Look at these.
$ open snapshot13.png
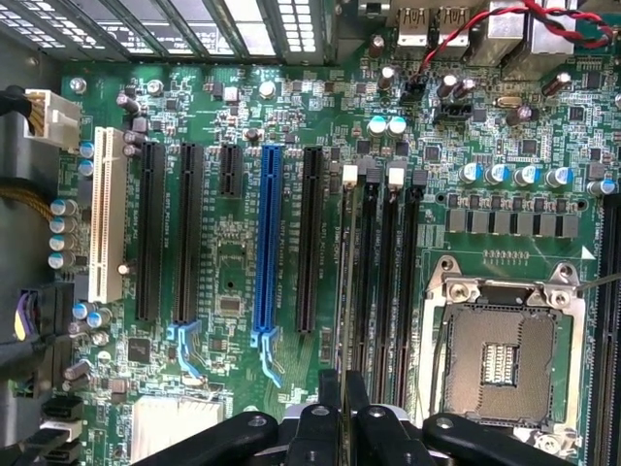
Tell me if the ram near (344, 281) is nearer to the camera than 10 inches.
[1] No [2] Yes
2
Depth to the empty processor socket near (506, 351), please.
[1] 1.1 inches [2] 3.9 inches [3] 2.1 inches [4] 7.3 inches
4
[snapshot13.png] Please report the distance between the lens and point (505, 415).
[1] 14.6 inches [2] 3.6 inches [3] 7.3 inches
3
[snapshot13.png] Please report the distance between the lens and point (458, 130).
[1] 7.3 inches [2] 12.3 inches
1
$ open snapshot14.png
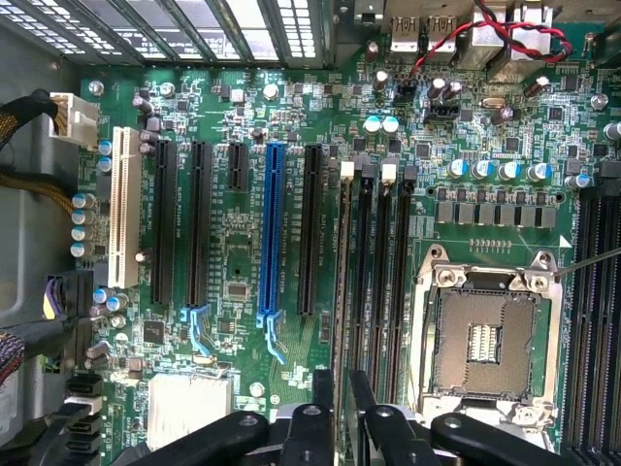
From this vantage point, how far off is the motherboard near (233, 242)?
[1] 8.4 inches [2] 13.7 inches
1
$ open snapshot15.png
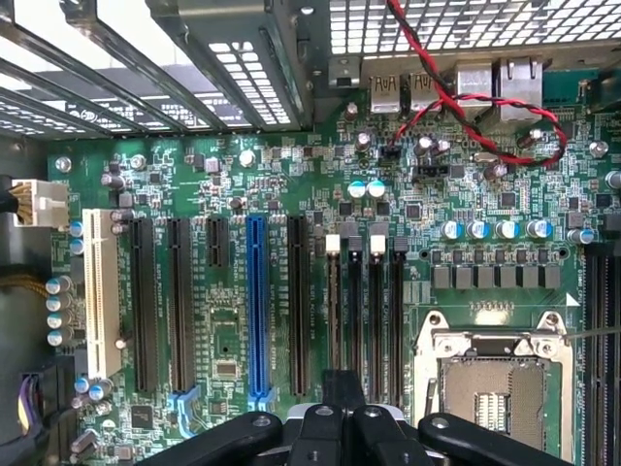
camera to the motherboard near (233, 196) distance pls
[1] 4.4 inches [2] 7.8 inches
2
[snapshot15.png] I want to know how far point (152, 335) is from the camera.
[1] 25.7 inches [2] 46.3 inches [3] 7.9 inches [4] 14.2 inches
3
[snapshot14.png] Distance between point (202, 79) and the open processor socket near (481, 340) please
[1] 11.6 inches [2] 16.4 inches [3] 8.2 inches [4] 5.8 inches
3
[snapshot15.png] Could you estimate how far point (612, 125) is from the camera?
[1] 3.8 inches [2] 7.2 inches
2
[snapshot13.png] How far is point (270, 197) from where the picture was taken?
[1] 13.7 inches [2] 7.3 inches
2
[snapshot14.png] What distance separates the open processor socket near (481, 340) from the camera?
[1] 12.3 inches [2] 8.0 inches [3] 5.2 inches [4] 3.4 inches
2
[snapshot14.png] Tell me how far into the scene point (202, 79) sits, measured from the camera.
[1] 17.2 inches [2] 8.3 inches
2
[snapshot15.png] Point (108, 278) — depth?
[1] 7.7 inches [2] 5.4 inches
1
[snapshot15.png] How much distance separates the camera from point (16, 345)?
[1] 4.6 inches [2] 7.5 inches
2
